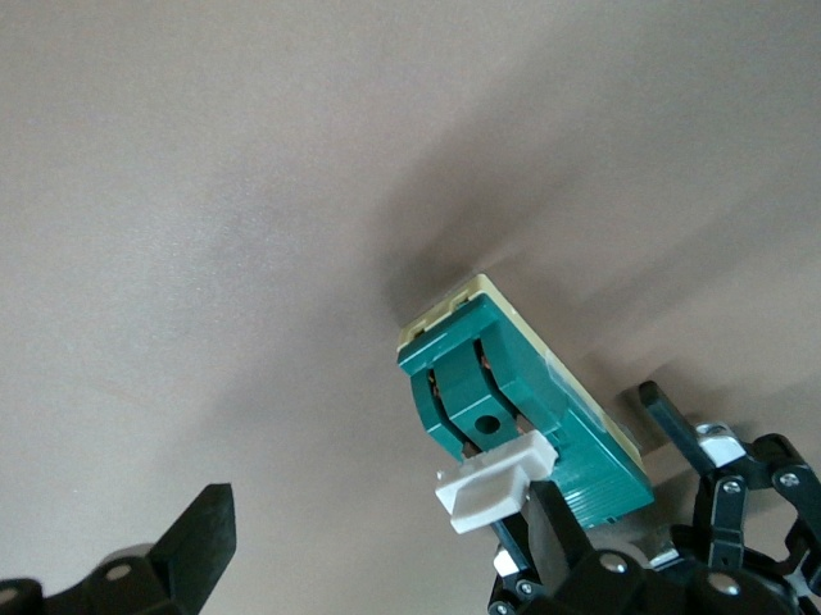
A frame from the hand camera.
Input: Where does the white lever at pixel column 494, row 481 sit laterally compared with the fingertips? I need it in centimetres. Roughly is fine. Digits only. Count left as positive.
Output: -4
